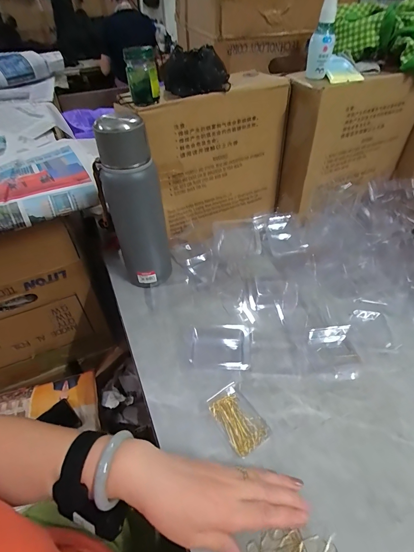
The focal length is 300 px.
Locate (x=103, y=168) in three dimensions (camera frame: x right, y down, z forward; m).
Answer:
(-0.144, -0.150, 0.420)

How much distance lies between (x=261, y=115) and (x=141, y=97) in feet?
0.70

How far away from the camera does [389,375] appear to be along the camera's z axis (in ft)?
1.36

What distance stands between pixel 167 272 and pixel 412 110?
587 millimetres

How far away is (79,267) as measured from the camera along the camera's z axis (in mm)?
644

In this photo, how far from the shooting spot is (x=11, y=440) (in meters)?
0.31

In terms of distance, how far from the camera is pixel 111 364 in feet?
2.44

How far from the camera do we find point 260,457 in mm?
344

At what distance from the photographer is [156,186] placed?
44.0cm

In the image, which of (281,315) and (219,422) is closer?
(219,422)

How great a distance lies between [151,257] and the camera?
55.0cm

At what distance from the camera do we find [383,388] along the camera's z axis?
1.319 feet

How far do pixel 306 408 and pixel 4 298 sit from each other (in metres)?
0.60

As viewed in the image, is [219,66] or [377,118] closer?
[219,66]

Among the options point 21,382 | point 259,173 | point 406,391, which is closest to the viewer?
point 406,391

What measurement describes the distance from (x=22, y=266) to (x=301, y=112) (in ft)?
1.93

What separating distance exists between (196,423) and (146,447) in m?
0.09

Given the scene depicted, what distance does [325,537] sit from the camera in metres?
0.29

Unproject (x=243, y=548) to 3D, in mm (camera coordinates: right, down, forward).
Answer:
(35, 261, 289)

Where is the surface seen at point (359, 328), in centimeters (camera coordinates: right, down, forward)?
(23.7, 8.1, 46.9)

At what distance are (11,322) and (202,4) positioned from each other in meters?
0.94

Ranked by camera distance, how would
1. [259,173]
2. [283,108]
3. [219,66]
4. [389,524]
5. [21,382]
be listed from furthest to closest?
[21,382]
[259,173]
[283,108]
[219,66]
[389,524]

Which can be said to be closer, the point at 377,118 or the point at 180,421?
the point at 180,421
